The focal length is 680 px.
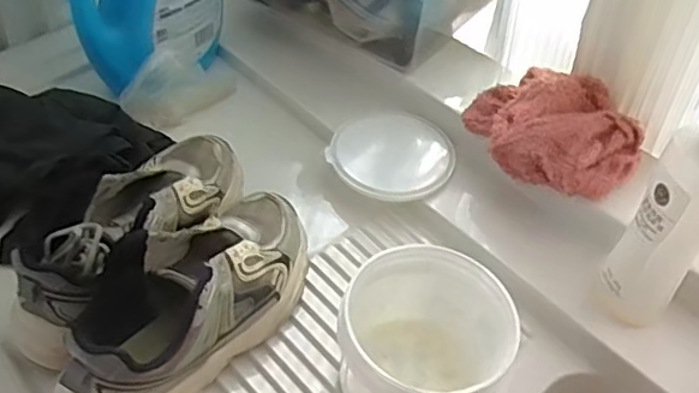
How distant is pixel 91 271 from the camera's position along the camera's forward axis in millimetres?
507

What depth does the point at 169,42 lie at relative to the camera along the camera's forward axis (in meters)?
0.74

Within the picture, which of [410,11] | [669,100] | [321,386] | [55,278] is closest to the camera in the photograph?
[55,278]

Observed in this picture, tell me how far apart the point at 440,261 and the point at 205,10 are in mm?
429

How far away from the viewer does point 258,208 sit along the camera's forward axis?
1.907 feet

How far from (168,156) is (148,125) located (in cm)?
10.8

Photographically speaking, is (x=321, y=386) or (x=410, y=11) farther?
(x=410, y=11)

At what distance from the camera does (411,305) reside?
1.845 feet

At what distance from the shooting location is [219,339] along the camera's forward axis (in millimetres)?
505

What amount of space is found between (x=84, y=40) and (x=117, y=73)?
0.05m

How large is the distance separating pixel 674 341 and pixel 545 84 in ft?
0.85

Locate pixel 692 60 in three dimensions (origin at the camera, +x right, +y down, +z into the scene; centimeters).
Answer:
(28.7, -11.2, 58.5)

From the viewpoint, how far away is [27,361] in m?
0.52

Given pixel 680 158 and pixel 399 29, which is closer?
pixel 680 158

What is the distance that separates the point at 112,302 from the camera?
488 mm

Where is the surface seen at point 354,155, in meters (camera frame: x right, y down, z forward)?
(0.005, -0.040, 0.695)

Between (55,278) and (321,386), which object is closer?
(55,278)

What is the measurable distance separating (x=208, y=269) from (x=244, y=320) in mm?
73

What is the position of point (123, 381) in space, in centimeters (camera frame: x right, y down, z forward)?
(-14.8, 12.1, 42.9)

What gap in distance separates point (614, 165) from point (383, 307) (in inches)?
9.94

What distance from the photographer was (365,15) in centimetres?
74.0

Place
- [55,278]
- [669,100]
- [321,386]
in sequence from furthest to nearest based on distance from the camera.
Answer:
[669,100], [321,386], [55,278]

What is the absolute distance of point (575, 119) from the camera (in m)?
0.64
